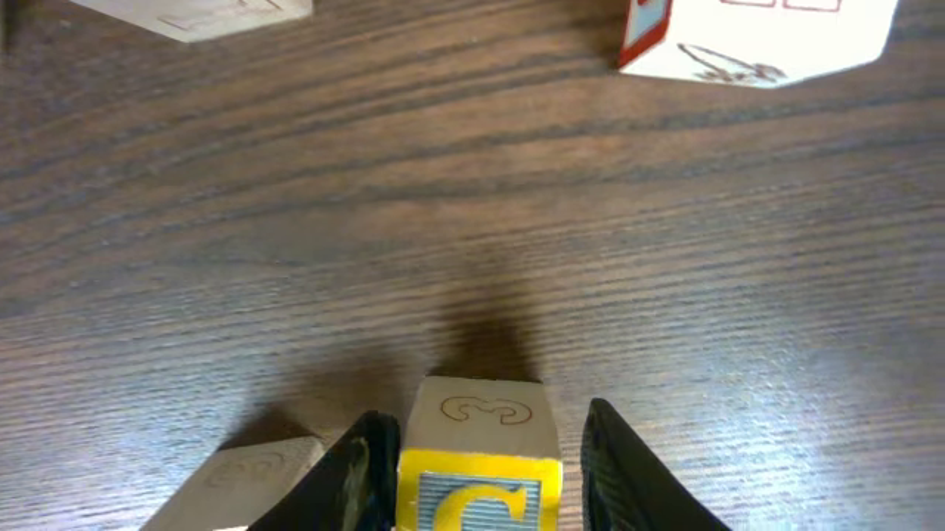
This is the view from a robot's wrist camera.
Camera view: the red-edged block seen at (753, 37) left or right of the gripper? right
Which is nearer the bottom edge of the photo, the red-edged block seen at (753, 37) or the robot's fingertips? the robot's fingertips
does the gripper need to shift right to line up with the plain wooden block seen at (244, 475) no
